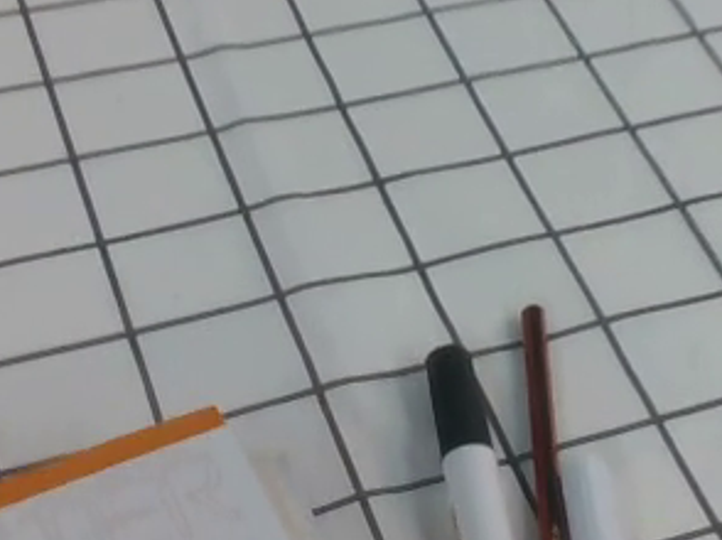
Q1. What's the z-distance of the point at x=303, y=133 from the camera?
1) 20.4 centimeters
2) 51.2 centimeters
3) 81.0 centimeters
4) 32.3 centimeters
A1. 2)

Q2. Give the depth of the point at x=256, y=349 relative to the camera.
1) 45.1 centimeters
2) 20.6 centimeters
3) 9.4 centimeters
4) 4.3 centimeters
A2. 1)

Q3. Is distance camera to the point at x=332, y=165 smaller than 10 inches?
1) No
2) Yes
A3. 1)

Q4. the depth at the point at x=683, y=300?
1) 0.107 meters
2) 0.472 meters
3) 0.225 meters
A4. 2)

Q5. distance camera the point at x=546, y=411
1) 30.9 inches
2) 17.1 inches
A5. 2)

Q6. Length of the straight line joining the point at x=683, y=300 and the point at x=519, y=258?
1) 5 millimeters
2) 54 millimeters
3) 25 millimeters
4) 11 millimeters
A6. 2)

